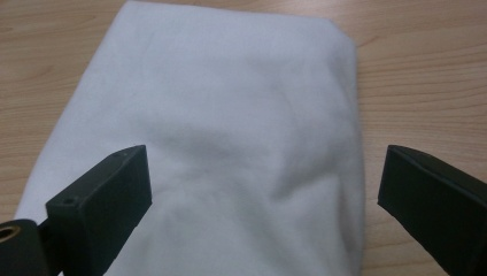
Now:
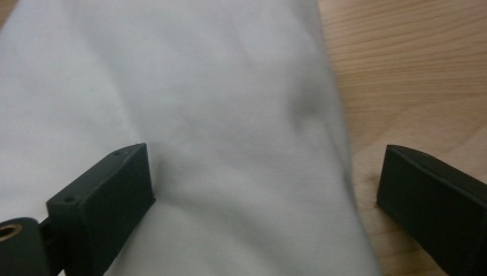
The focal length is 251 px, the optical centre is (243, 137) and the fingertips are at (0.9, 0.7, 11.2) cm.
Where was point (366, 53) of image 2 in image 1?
[395, 107]
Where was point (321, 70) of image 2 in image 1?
[347, 125]
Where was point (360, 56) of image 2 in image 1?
[389, 109]
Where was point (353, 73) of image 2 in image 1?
[382, 124]
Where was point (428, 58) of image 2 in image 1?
[447, 120]
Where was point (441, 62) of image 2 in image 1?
[457, 126]
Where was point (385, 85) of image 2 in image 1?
[407, 140]
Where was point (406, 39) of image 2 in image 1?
[430, 99]
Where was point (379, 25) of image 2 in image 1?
[409, 81]
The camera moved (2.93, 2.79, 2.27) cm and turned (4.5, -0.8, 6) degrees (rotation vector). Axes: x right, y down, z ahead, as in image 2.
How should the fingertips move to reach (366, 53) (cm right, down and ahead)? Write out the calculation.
Match in image 1: (395, 107)
Lens distortion: small
Corrected for the turn = (395, 107) rotated by (-4.5, 0.8, -6) degrees = (396, 111)
Shift in y = 111 − 53 = 58 px
Pixels from centre = 111 − 137 = -26 px
Depth = (focal length × move down − pixels from centre × move ahead) ÷ shift = (251 × 2.79 − (-26) × 2.27) ÷ 58 = (700.29 − (-59.02)) ÷ 58 = 759.31 ÷ 58 = 13.1 cm
Right of the camera = (x − centre x) × depth ÷ focal length = (366 − 243) × 13.1 ÷ 251 = 6.4 cm
Down from the camera = (y − centre y) × depth ÷ focal length = (53 − 137) × 13.1 ÷ 251 = -4.4 cm
Offset = (right, down, depth) − fingertips = (6.4, -4.4, 13.1) − (0.9, 0.7, 11.2) = (5.5, -5.1, 1.9) cm
Between the fingers? no
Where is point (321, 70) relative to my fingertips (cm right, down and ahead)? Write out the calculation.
Match in image 1: (347, 125)
Lens distortion: small
Corrected for the turn = (347, 125) rotated by (-4.5, 0.8, -6) degrees = (350, 134)
Shift in y = 134 − 70 = 64 px
Pixels from centre = 134 − 137 = -3 px
Depth = (focal length × move down − pixels from centre × move ahead) ÷ shift = (251 × 2.79 − (-3) × 2.27) ÷ 64 = (700.29 − (-6.81)) ÷ 64 = 707.1 ÷ 64 = 11.0 cm
Right of the camera = (x − centre x) × depth ÷ focal length = (321 − 243) × 11.0 ÷ 251 = 3.4 cm
Down from the camera = (y − centre y) × depth ÷ focal length = (70 − 137) × 11.0 ÷ 251 = -2.9 cm
Offset = (right, down, depth) − fingertips = (3.4, -2.9, 11.0) − (0.9, 0.7, 11.2) = (2.5, -3.6, -0.2) cm
Between the fingers? no
